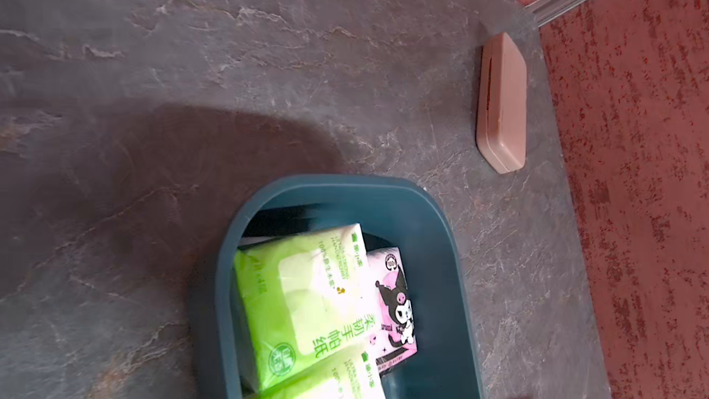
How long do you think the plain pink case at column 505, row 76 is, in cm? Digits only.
16.6
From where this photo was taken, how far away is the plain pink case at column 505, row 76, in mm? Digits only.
438
